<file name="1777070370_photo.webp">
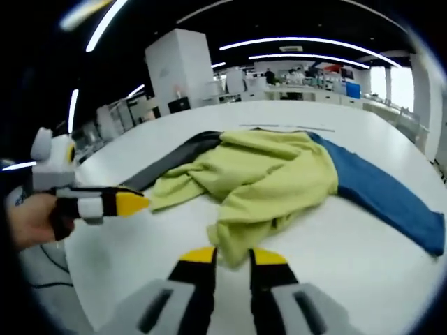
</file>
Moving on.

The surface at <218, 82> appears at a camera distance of 209 centimeters.
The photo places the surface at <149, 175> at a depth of 28 centimeters.
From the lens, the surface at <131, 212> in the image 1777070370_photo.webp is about 15 centimeters away.
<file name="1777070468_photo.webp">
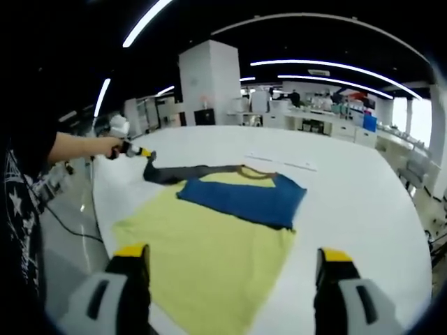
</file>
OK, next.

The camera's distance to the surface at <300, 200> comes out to 32 centimeters.
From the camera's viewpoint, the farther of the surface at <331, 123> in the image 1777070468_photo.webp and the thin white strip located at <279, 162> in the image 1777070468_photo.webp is the surface at <331, 123> in the image 1777070468_photo.webp.
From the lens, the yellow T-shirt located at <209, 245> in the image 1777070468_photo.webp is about 25 centimeters away.
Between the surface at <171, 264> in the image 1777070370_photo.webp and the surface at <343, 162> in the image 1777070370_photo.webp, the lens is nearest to the surface at <171, 264> in the image 1777070370_photo.webp.
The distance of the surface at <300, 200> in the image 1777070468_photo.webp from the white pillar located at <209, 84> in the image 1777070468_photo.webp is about 317 centimeters.
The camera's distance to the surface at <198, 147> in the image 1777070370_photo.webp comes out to 31 centimeters.
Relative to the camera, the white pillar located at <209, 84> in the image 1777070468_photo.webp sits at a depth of 263 centimeters.
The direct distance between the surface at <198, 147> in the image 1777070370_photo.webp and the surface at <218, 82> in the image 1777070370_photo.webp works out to 238 centimeters.
